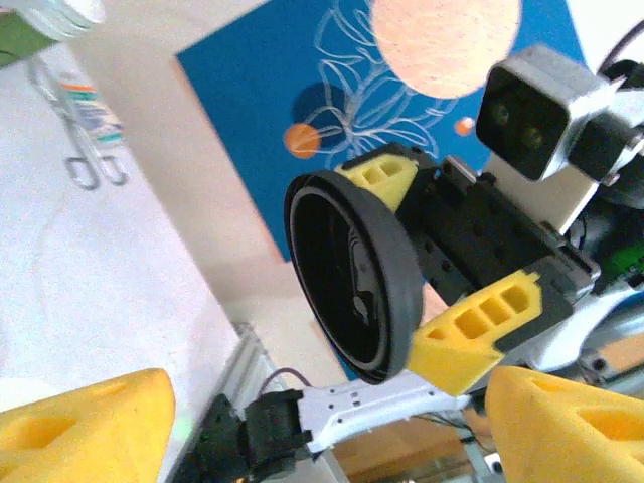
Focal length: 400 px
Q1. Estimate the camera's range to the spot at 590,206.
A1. Around 23.1 centimeters.

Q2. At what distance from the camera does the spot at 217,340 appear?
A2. Around 65.4 centimeters.

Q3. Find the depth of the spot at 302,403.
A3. Around 45.9 centimeters.

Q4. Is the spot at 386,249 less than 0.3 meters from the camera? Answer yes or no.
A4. Yes.

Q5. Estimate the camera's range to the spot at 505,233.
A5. Around 19.1 centimeters.

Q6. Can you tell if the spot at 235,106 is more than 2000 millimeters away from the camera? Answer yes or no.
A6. No.

